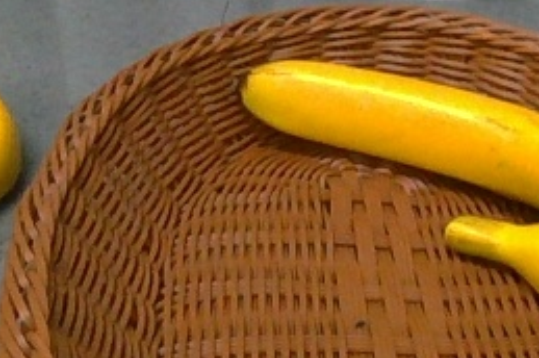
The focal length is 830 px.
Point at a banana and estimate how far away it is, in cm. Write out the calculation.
Location: (537, 159)
Edge pixels: (434, 169), (459, 90)
Size in pixels = sqrt((459 - 434)^2 + (169 - 90)^2) = 83 px
Physical size: about 3.8 cm
Depth = focal length * physical size / size in pixels = 830 * 3.8 / 83 = 38.0 cm
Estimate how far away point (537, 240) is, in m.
0.322
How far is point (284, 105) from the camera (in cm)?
39.5
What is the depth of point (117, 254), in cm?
32.2
